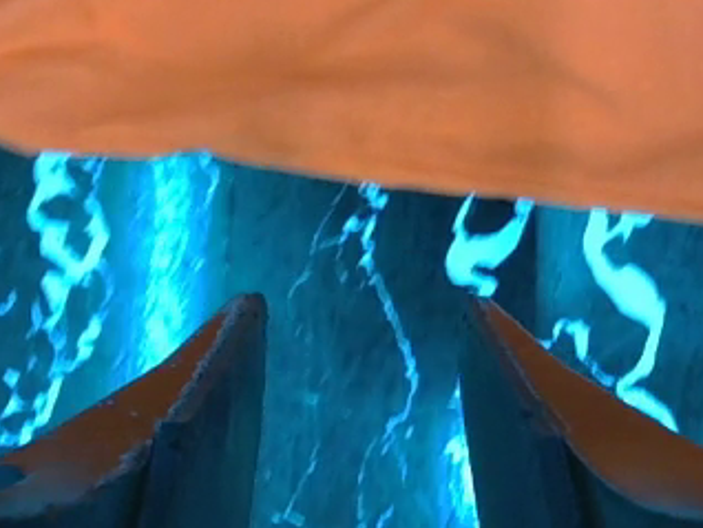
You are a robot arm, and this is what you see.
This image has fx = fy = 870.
**Question:** What depth would a depth sensor at the camera report for pixel <200, 308>? Report lengths in metres.
**Answer:** 0.270

**Question:** Could you check which is nearer to the camera, pixel <173, 378> or pixel <602, 36>?
**Answer:** pixel <173, 378>

**Question:** Guess how far pixel <606, 49> is from the lens. Report lengths in metres.
**Answer:** 0.239

